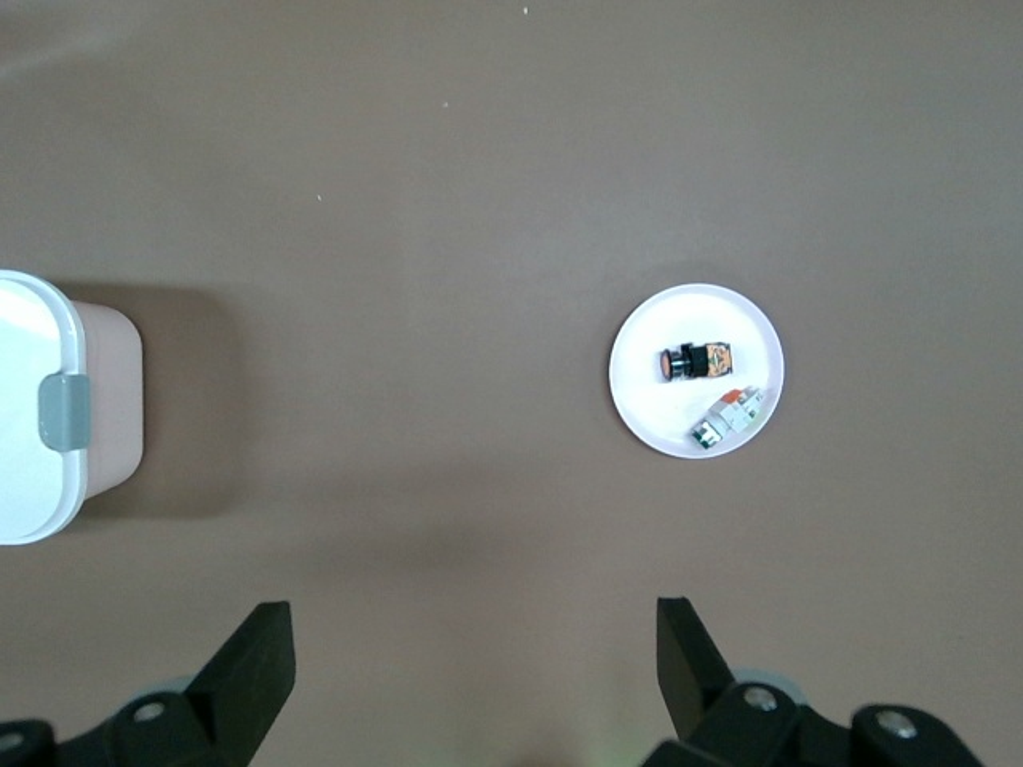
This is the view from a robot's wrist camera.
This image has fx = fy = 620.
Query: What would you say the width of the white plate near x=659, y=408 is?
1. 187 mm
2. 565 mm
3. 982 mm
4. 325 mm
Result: 1
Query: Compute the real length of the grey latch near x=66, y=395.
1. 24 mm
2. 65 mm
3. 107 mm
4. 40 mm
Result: 2
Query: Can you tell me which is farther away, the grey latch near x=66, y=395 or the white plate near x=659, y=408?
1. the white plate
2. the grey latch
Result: 1
